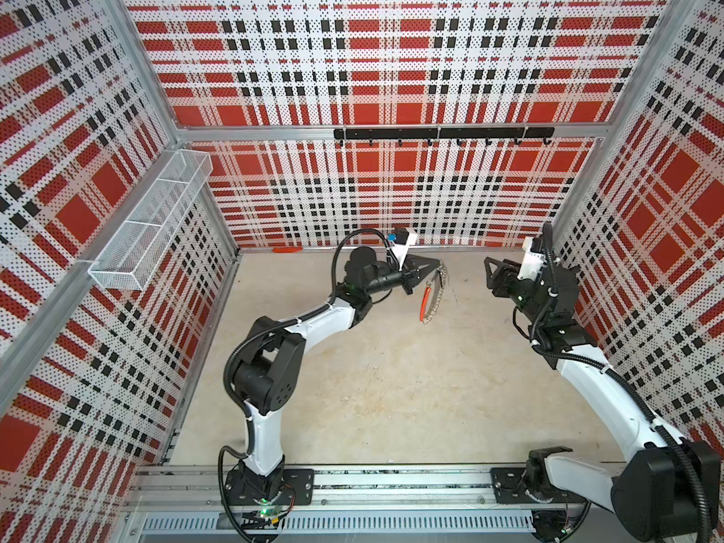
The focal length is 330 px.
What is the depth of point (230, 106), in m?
0.882
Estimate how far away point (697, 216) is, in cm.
69.5
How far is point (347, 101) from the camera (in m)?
0.879
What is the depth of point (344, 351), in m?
0.973
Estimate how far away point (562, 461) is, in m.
0.605
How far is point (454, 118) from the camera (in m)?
0.914
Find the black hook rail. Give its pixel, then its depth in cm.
(458, 133), 90.4 cm
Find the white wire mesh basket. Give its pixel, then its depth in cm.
(130, 258), 70.3 cm
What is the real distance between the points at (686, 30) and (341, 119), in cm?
80.0
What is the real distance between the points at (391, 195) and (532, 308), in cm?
64.4
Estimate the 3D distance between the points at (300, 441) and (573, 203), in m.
1.093
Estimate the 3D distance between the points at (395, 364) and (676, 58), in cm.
98.6
